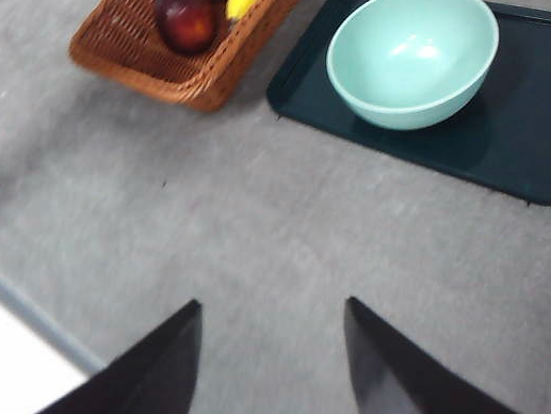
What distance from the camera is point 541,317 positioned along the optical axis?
0.300 meters

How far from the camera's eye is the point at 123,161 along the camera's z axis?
0.475 metres

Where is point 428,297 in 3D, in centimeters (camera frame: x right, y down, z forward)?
(10.3, 6.1, 32.6)

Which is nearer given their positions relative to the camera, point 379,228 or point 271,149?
point 379,228

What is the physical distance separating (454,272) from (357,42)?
0.652ft

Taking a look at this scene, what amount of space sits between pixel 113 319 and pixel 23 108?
0.313m

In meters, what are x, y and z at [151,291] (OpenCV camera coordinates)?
(-0.102, 0.070, 0.397)

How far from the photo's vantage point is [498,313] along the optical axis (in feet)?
1.013

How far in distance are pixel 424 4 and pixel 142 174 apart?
28.9cm

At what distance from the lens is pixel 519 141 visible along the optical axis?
1.150 ft

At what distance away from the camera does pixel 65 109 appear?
540mm

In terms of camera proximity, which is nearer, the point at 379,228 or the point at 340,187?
the point at 379,228

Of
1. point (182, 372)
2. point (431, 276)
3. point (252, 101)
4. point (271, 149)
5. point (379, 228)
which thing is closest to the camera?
point (182, 372)

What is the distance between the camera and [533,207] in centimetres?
33.0

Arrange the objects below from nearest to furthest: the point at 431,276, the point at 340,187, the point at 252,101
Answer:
the point at 431,276 → the point at 340,187 → the point at 252,101

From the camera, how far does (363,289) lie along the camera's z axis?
34.2 centimetres

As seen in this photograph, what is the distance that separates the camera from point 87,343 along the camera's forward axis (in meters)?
0.396

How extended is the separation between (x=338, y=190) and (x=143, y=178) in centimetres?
19.1

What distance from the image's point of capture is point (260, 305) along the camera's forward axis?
0.361 meters

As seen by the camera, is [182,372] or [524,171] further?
[524,171]

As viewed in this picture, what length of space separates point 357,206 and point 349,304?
26.1 centimetres

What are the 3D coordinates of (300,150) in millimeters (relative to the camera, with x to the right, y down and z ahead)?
(21, -48, 413)
